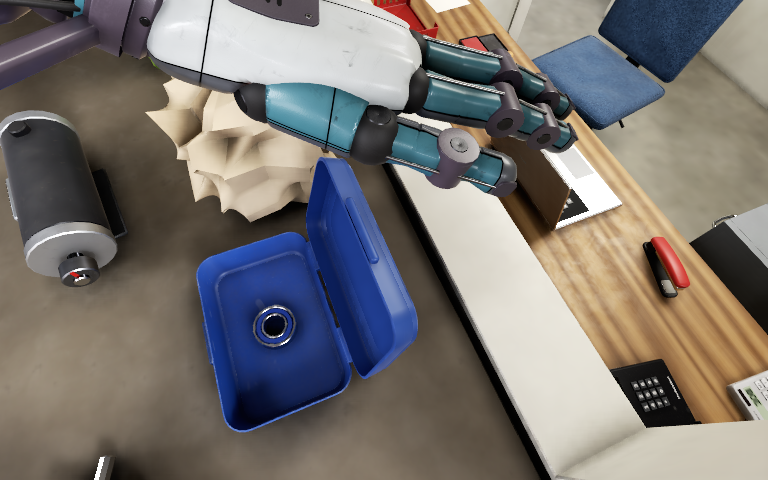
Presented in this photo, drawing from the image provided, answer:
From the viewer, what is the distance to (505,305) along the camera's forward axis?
19.12 inches

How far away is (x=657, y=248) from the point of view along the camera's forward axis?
0.94 m

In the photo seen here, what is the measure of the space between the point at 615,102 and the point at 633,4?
453 mm

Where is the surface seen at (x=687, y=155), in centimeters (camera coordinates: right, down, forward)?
(168.4, -46.9, 213.9)

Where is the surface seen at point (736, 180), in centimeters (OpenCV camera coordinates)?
(189.1, -31.9, 206.8)

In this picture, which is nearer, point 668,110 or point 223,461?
point 223,461

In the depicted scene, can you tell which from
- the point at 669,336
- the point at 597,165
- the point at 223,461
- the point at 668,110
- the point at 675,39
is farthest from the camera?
the point at 668,110

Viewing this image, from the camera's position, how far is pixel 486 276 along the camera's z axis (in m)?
0.50

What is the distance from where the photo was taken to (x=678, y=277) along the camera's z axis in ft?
2.92

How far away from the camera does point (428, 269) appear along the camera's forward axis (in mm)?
526

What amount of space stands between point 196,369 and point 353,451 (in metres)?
0.21

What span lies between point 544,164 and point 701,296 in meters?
0.52

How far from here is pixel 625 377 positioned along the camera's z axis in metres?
0.78

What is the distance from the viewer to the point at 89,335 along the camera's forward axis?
0.47 meters

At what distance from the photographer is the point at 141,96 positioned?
65.8 cm

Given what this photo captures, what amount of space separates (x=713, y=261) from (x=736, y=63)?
2.13m

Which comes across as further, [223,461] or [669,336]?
[669,336]

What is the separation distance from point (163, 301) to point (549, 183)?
0.78 meters

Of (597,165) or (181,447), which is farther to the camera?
(597,165)

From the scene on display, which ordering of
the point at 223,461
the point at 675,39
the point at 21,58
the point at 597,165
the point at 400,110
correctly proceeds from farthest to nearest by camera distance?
the point at 675,39
the point at 597,165
the point at 223,461
the point at 400,110
the point at 21,58

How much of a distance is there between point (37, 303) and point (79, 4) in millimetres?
487

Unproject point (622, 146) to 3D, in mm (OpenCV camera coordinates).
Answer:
(1331, -522, 2152)

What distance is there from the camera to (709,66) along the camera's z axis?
2515mm
